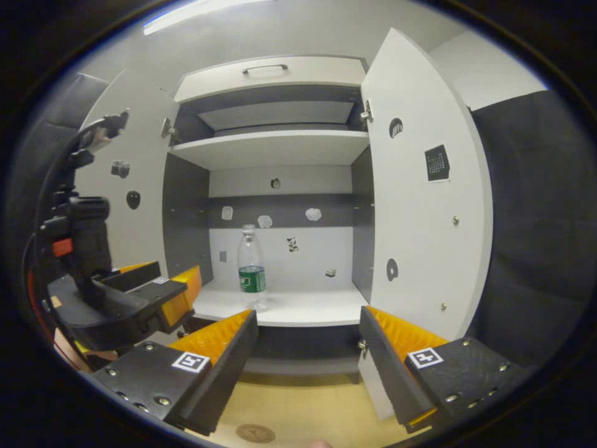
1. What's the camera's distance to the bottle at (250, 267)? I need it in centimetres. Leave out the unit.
42.8
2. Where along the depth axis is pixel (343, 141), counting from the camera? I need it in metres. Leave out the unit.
0.427
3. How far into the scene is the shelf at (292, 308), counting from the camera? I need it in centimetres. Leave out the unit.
43.6
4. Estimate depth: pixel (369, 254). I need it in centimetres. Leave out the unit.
45.0
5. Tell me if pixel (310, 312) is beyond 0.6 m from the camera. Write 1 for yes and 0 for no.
0
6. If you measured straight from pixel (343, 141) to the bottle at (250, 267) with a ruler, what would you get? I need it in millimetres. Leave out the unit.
396
